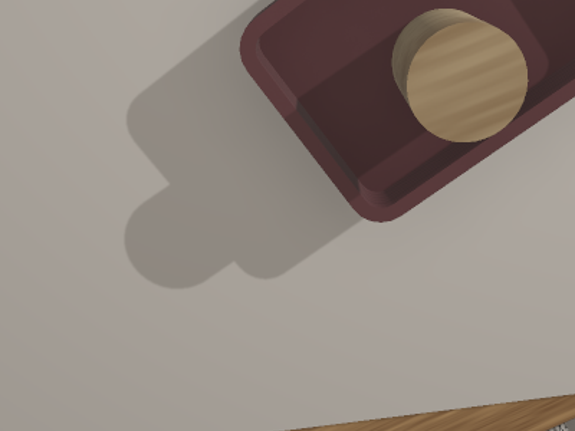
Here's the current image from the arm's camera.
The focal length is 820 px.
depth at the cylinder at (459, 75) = 279 mm
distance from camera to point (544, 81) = 331 mm
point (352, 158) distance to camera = 347 mm
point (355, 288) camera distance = 369 mm
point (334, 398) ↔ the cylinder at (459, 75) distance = 177 mm
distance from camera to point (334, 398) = 388 mm
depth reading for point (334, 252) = 364 mm
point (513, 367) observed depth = 380 mm
